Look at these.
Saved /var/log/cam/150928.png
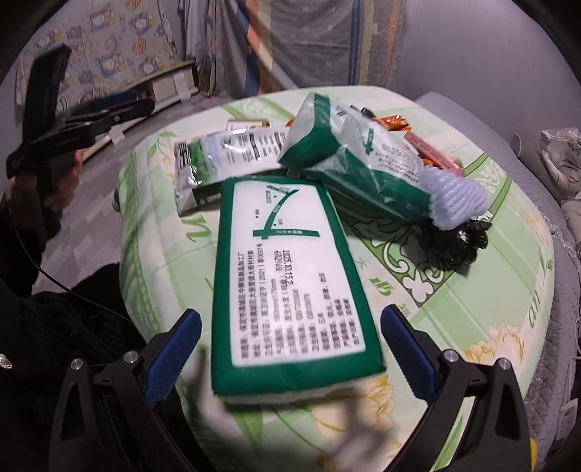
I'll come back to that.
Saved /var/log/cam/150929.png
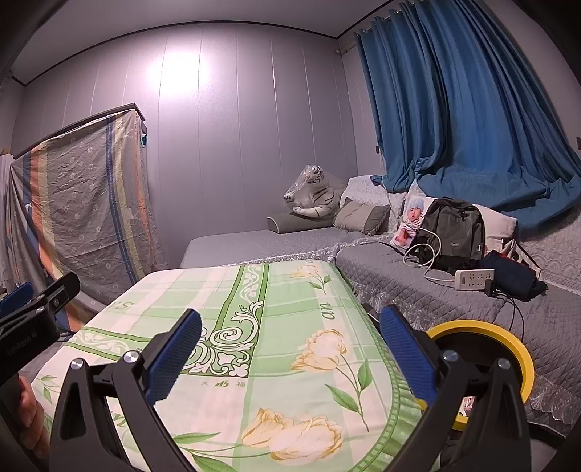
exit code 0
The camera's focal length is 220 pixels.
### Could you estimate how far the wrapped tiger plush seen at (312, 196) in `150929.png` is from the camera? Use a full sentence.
The camera sees the wrapped tiger plush seen at (312, 196) in `150929.png` at a depth of 210cm.

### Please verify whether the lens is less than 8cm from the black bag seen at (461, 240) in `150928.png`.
Nope.

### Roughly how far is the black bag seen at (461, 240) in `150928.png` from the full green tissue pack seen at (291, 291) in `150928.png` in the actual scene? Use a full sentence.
Measured point to point, the black bag seen at (461, 240) in `150928.png` and the full green tissue pack seen at (291, 291) in `150928.png` are 18cm apart.

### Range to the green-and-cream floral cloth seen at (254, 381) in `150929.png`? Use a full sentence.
The distance from the camera to the green-and-cream floral cloth seen at (254, 381) in `150929.png` is 28cm.

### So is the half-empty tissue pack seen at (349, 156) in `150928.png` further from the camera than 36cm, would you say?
Nope.

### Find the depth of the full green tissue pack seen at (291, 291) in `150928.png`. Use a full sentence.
Along the camera's viewing axis, the full green tissue pack seen at (291, 291) in `150928.png` is 11cm out.

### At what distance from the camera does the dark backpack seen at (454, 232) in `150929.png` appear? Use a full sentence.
The dark backpack seen at (454, 232) in `150929.png` lies at roughly 91cm from the camera.

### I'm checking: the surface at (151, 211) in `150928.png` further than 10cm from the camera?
Yep.

